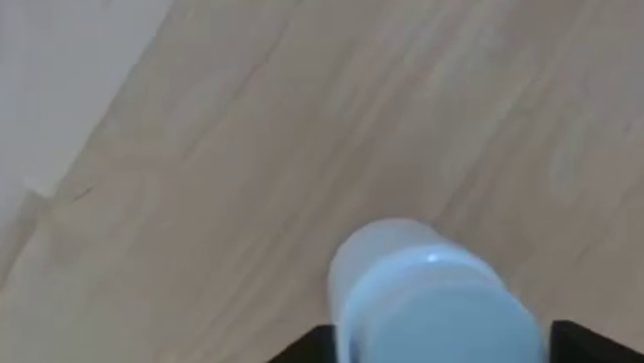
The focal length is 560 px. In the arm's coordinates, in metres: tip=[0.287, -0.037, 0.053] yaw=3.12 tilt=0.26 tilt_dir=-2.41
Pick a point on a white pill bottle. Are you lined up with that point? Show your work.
White pill bottle: at (435, 351)
Spot straight below the gripper: (439, 339)
Error right in the image ~ -0.004 m
Error up in the image ~ 0.002 m
Image right, in the arm's axes = (cos(yaw), sin(yaw)) = (cos(3.12), sin(3.12)) = (-1.000, 0.022)
Image up, in the arm's axes = (-sin(yaw), cos(yaw)) = (-0.022, -1.000)
Move = error right * image right + error up * image up = -0.004 * (-1.000, 0.022) + 0.002 * (-0.022, -1.000) = (0.004, -0.002) m
Target = tip + move = (0.287, -0.037) + (0.004, -0.002) = (0.291, -0.039) m
Distance to move = sqrt(0.004**2 + (-0.002)**2) = 0.004 m
Lined up (within 0.02 m)? 0.004 < 0.02, so yes
